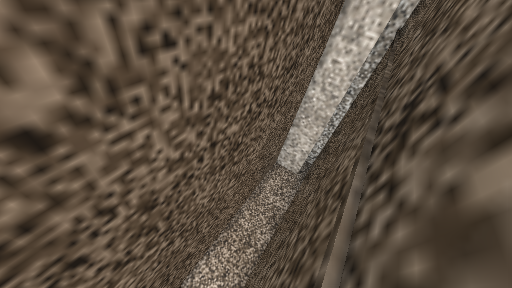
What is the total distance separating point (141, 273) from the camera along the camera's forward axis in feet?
1.210

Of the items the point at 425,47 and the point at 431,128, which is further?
the point at 425,47

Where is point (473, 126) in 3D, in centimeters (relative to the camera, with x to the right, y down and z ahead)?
(8.2, -0.7, 7.1)

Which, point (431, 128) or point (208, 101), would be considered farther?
point (208, 101)

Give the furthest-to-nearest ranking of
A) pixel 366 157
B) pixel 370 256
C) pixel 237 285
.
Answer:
pixel 237 285 → pixel 366 157 → pixel 370 256

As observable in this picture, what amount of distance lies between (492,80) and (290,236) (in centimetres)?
33.4

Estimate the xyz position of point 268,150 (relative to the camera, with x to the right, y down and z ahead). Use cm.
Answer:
(5.3, 2.8, 81.2)

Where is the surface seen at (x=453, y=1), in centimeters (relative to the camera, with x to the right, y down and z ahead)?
(21.3, -15.4, 20.5)

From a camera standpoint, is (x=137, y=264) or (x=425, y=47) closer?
(x=425, y=47)

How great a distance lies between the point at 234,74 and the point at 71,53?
194 mm

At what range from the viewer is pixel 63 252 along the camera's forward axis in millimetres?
190

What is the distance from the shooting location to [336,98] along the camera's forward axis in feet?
2.616

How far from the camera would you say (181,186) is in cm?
32.6

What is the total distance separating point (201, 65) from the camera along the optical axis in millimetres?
219

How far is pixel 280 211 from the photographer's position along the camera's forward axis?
98.7cm

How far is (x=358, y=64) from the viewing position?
2.263 feet

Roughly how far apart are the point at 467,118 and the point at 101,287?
0.431 m

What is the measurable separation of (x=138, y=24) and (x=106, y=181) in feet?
0.489

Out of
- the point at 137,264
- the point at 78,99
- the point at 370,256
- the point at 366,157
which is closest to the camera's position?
the point at 370,256

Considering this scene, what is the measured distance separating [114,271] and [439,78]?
0.438 metres

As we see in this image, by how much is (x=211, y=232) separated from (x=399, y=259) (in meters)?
0.719

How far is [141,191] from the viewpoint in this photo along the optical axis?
0.243 m

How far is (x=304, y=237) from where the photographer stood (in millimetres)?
233
